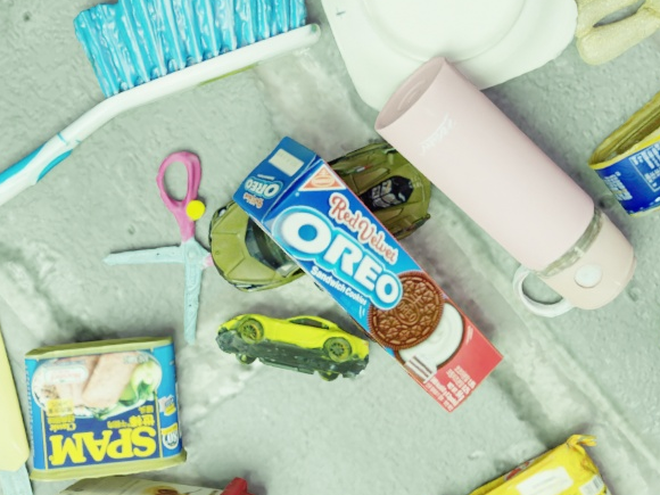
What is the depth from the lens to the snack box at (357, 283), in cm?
67.0
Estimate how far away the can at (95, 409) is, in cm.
69.5
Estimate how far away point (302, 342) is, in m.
0.695
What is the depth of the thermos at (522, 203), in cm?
70.3
